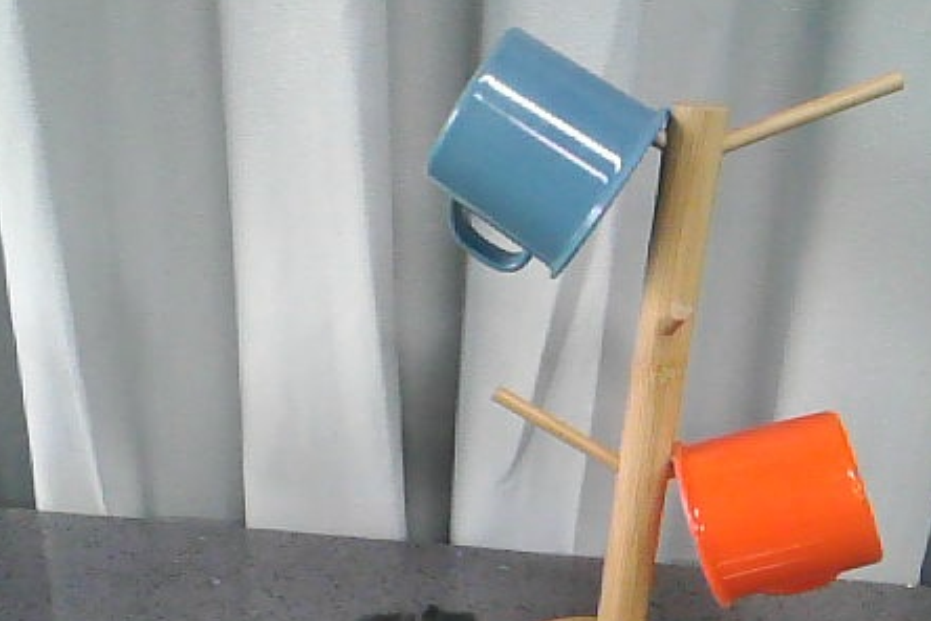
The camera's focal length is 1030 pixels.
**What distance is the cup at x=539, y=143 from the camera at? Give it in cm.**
I'd estimate 37.0 cm.

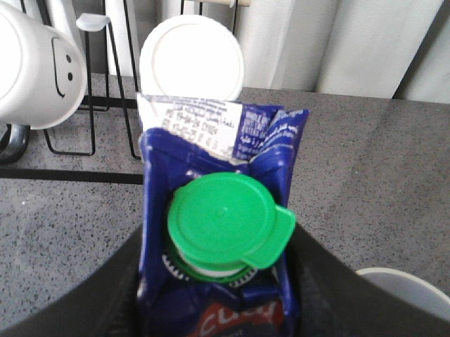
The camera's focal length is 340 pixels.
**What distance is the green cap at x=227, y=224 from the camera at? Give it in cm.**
I'd estimate 8.6 cm.

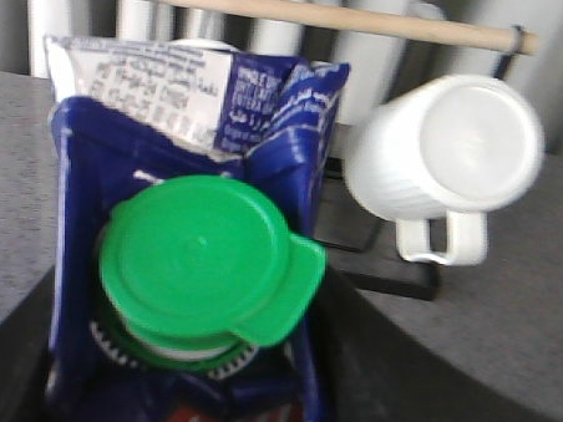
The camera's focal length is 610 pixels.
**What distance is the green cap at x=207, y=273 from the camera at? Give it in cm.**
I'd estimate 8.5 cm.

